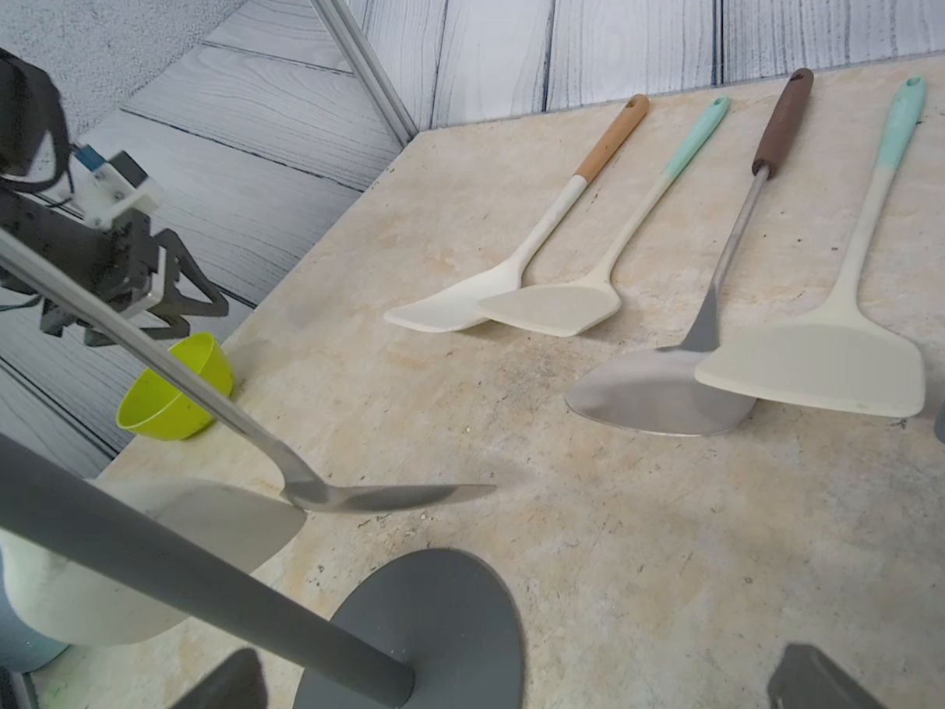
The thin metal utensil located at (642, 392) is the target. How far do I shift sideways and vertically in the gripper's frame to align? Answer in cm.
right: 6.2cm, down: 5.8cm
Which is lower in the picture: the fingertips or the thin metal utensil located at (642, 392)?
the fingertips
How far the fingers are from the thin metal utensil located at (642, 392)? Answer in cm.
20.9cm
